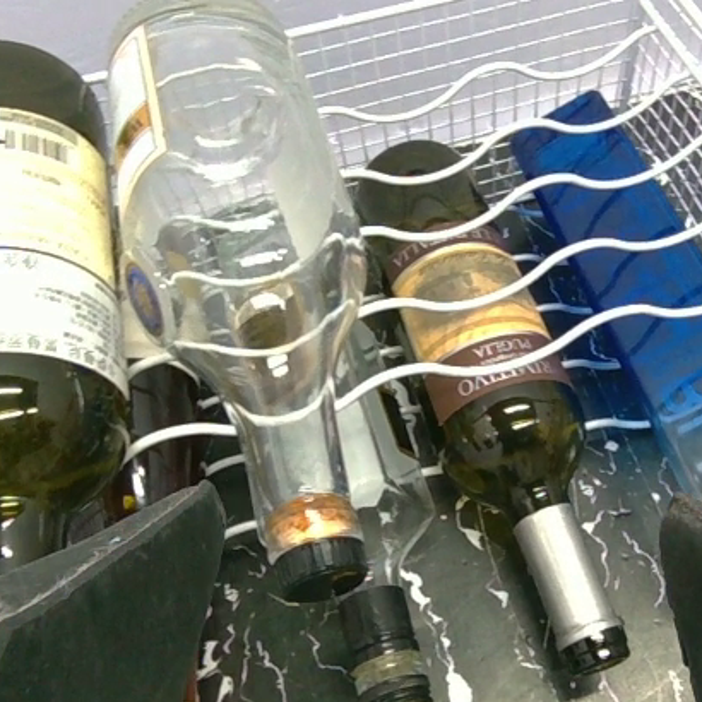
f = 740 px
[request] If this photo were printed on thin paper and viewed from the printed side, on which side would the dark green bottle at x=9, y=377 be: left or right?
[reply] Left.
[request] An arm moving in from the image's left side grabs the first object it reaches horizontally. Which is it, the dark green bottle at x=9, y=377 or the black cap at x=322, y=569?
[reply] The dark green bottle.
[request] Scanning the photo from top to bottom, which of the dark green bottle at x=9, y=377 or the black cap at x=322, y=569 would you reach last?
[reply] The black cap.
